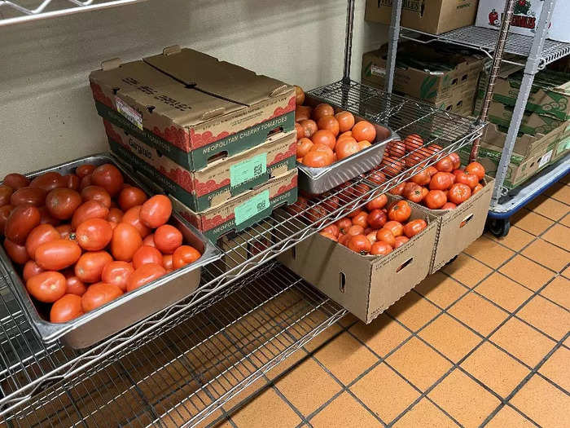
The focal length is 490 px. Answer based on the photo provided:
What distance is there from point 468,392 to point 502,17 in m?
1.32

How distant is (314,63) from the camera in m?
2.19

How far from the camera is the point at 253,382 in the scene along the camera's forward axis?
5.57ft

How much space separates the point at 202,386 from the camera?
166 centimetres

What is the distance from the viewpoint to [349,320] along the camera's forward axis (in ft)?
6.37

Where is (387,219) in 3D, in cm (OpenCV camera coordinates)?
(39, 2, 187)

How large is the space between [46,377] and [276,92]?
83 cm

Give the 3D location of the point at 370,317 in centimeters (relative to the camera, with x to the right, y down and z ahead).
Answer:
(29, 35, 168)

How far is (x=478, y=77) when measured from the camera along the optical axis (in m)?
2.39

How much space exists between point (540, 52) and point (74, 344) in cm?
182

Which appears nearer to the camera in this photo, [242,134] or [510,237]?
[242,134]

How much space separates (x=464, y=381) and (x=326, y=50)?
4.83ft

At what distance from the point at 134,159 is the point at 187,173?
0.29 metres

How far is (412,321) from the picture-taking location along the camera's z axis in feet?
6.32

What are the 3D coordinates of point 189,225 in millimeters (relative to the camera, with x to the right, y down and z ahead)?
(-241, 29, 1236)

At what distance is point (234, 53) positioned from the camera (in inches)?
74.0

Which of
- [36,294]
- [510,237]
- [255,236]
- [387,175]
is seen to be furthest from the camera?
[510,237]

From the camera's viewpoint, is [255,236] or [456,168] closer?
[255,236]

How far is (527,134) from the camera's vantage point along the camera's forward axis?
2418mm

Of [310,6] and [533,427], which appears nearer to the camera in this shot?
[533,427]

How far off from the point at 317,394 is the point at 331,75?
141 centimetres

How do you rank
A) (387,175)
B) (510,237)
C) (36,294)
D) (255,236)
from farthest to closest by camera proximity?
1. (510,237)
2. (387,175)
3. (255,236)
4. (36,294)

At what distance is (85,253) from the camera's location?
113 cm
